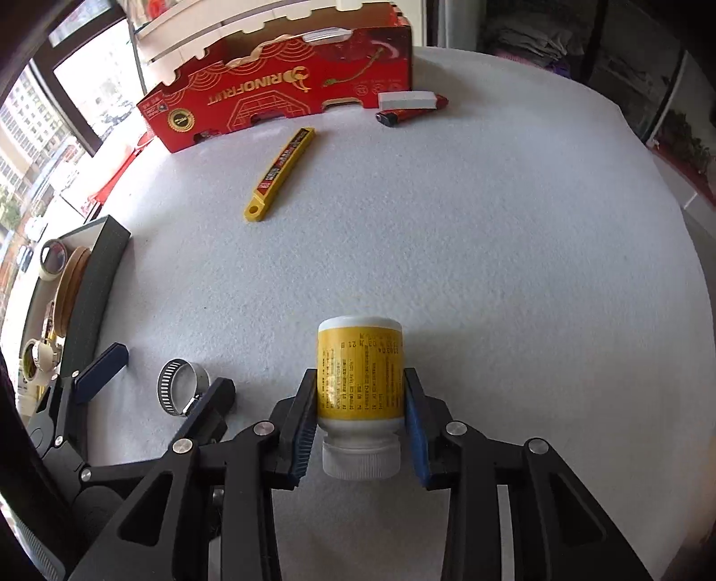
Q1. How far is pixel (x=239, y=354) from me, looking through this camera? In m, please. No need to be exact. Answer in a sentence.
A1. Pixel (x=239, y=354) has a depth from the camera of 0.14m.

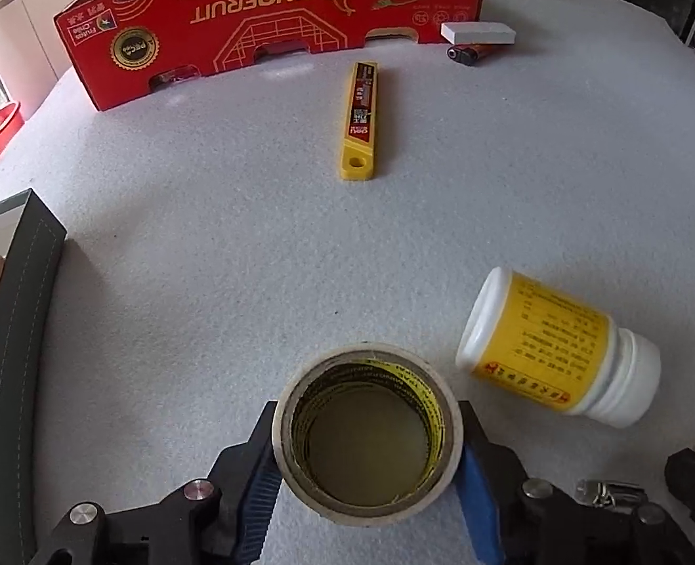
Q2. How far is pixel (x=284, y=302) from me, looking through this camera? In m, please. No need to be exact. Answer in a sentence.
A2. Pixel (x=284, y=302) has a depth from the camera of 0.15m.

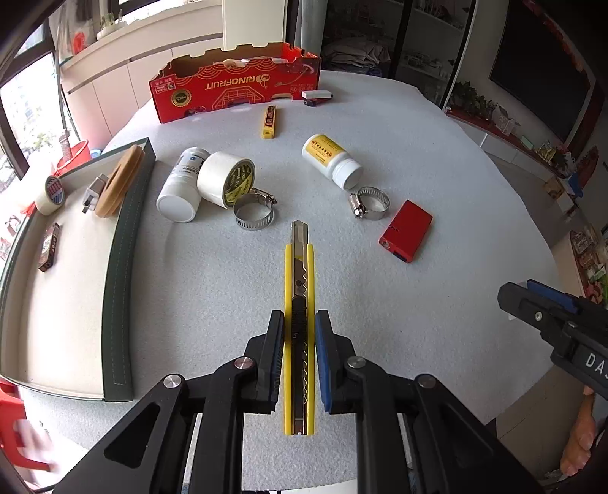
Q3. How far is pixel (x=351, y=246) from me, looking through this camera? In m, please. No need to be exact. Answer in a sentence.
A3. Pixel (x=351, y=246) has a depth from the camera of 0.20m.

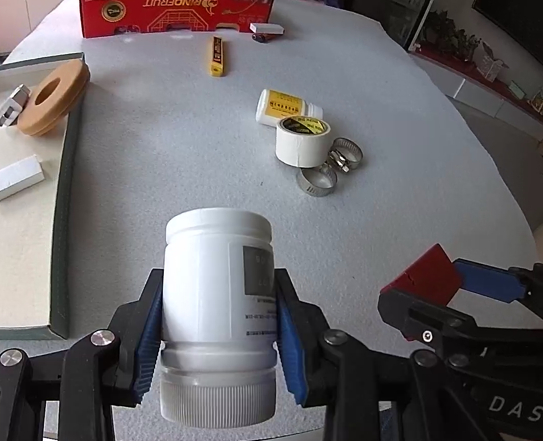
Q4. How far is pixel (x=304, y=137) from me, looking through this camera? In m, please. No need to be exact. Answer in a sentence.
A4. Pixel (x=304, y=137) has a depth from the camera of 0.25m.

